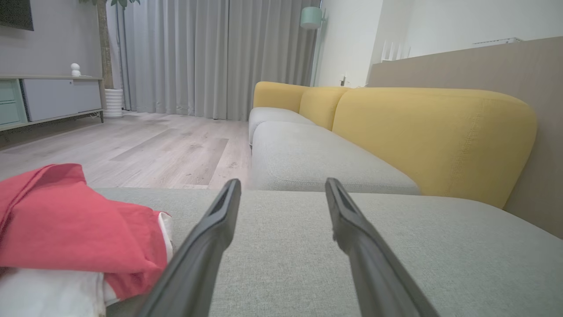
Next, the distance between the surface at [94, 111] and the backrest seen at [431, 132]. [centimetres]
About 297.7 centimetres.

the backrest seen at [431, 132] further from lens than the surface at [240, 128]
No.

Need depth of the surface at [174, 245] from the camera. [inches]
About 10.8 inches.

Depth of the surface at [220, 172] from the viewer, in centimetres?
About 148.3 centimetres.

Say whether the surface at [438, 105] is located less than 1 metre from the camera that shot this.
Yes.

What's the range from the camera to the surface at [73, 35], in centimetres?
About 222.9 centimetres.

